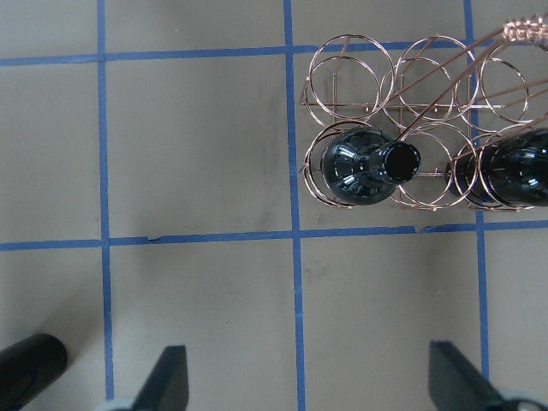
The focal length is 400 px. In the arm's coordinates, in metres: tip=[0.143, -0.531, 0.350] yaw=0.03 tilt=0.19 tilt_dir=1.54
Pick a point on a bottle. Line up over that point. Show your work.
Bottle: at (364, 164)
Where the gripper would land: (284, 271)
Gap right in the picture ≈ 0.061 m
Gap up in the picture ≈ 0.099 m
Picture right, in the arm's axes = (cos(yaw), sin(yaw)) = (cos(0.03), sin(0.03)) = (1.000, 0.030)
Picture up, in the arm's axes = (-sin(yaw), cos(yaw)) = (-0.030, 1.000)
Move = gap right × picture right + gap up × picture up = 0.061 × (1.000, 0.030) + 0.099 × (-0.030, 1.000) = (0.058, 0.101) m
New position = tip + move = (0.143, -0.531) + (0.058, 0.101) = (0.201, -0.430) m
Length of the move = √(0.058² + 0.101²) = 0.116 m
Lined up to begin with (within 0.02 m)? 0.116 ≥ 0.02, so no
